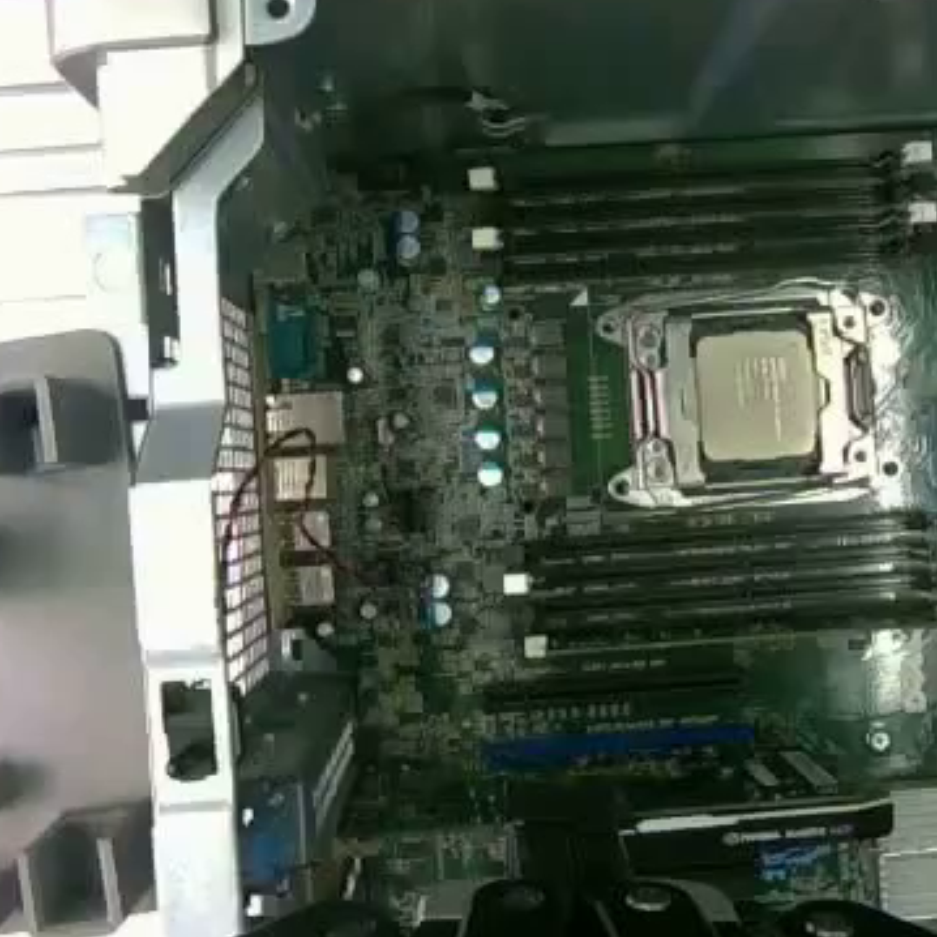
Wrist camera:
At a 7.1 cm opening, is the square chip at pixel x=755, y=374 too wide for the gripper fingers? Answer in JSON. Answer: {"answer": false}
what move in the camera's directions, left/right, up/down and forward/back, gets the motherboard at pixel x=692, y=491 to where the square chip at pixel x=755, y=374 is? Use cm. Count right and up and forward as positive. Answer in JSON. Answer: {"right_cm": 2.1, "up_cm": 4.0, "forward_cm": -0.2}
